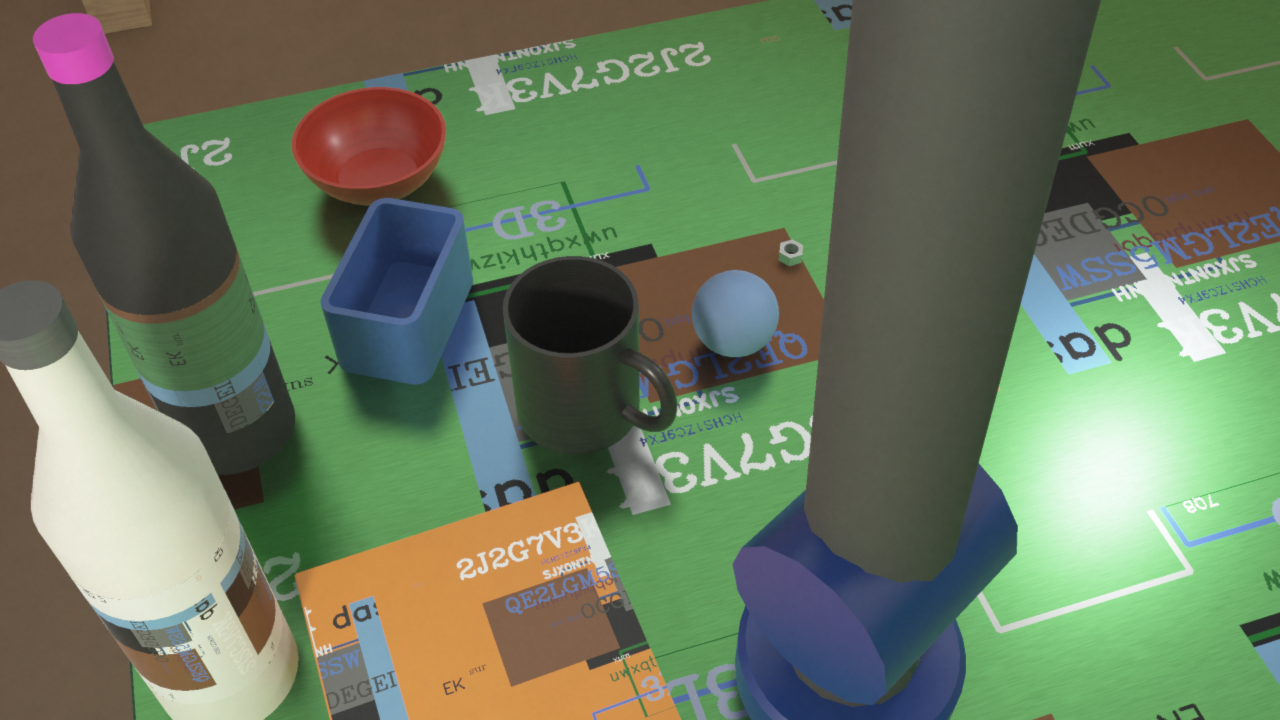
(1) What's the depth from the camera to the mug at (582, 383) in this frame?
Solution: 73.9 cm
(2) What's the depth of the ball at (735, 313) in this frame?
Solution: 80.1 cm
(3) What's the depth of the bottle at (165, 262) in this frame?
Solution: 64.6 cm
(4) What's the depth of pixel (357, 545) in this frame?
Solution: 75.4 cm
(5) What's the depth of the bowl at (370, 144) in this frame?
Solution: 96.9 cm
